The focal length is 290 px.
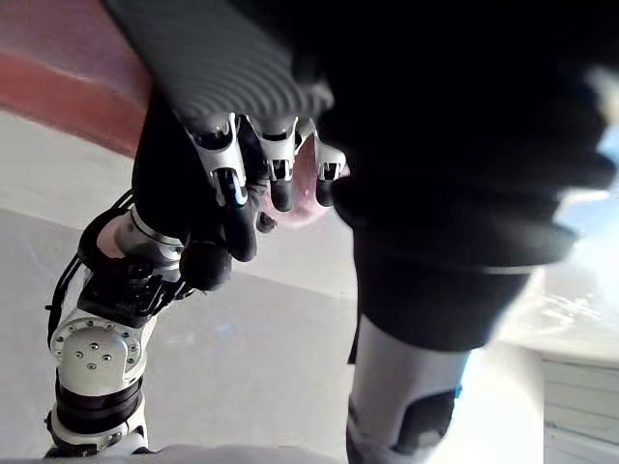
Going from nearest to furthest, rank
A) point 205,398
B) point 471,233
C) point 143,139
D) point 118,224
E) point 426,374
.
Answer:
1. point 471,233
2. point 426,374
3. point 143,139
4. point 118,224
5. point 205,398

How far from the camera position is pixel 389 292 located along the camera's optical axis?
7.8 centimetres

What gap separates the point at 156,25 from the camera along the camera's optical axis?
6.0 cm

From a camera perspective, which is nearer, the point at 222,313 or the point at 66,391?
the point at 66,391

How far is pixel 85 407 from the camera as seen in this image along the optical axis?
0.26 m

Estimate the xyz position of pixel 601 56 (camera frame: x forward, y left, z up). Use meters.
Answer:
(0.047, -0.046, 0.031)

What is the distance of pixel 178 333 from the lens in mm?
708

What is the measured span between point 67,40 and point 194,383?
0.78m

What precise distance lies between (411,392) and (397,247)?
46 millimetres

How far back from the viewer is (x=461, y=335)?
7.7 cm

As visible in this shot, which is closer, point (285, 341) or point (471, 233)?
point (471, 233)

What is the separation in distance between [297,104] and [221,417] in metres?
0.87

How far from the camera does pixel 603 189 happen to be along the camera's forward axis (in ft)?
0.22

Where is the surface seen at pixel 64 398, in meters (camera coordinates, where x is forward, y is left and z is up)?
(0.257, 0.223, -0.137)

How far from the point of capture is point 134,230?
0.653 ft

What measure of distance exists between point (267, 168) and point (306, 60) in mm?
109

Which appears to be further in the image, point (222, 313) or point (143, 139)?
point (222, 313)

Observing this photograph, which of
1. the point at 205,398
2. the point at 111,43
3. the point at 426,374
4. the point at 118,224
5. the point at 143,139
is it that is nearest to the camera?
the point at 426,374

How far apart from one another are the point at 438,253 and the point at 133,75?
0.13 m

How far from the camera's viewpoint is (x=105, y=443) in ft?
0.89

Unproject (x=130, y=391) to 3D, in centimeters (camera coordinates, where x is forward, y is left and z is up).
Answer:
(26.8, 17.1, -13.6)

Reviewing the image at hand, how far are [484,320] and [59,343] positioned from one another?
0.31 m

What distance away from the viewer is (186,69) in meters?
0.07
